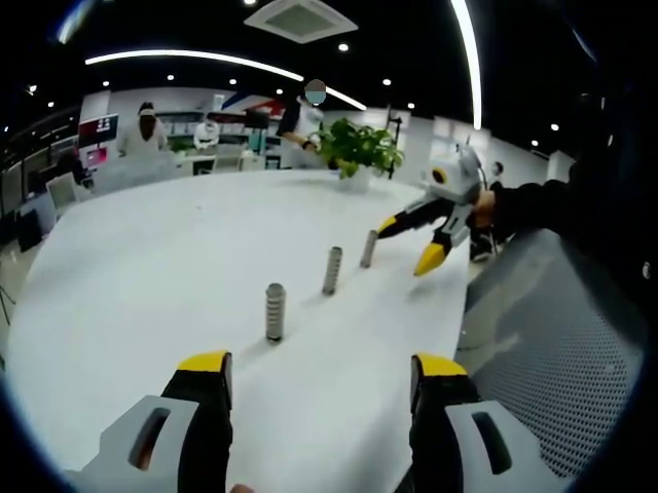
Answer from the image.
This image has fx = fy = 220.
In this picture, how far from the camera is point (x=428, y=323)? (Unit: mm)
234 mm
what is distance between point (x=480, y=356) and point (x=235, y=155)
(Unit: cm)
307.4 cm
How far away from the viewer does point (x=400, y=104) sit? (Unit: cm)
348.8 cm
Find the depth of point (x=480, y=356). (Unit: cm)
17.6 cm
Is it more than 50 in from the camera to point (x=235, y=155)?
Yes
